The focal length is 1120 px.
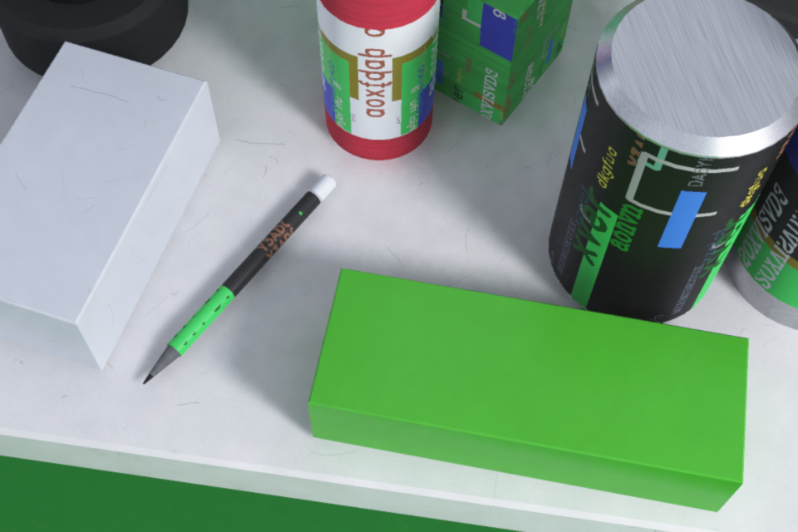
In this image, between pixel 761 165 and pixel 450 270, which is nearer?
pixel 761 165

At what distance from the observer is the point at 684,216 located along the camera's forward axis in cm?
35.9

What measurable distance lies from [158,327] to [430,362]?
0.112m

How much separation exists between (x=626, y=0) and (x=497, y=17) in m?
0.115

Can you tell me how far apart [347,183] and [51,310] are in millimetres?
134

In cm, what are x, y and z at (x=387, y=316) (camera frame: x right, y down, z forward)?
(-0.4, 1.8, 39.7)

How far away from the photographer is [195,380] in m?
0.420

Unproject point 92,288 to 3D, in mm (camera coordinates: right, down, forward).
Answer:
(-108, 8, 392)

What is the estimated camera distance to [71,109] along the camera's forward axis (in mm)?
430

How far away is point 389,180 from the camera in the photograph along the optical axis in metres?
0.465

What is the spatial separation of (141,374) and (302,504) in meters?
0.913

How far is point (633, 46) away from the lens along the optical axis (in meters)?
0.344

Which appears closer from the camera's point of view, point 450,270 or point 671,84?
point 671,84

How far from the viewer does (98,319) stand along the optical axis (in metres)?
0.403

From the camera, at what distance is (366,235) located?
0.452 m

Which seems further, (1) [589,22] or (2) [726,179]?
(1) [589,22]

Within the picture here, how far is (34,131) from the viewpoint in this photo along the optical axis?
0.425 metres
